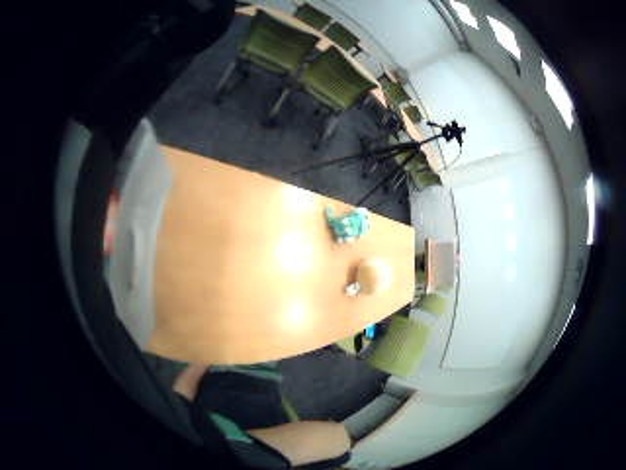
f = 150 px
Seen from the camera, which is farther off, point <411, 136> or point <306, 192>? point <411, 136>
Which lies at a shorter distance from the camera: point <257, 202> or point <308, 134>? point <257, 202>
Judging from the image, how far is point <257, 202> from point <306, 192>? 0.14m
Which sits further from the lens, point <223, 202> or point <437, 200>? point <437, 200>
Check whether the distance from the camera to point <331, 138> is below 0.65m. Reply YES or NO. NO
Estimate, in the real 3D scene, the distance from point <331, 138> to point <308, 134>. 0.34m
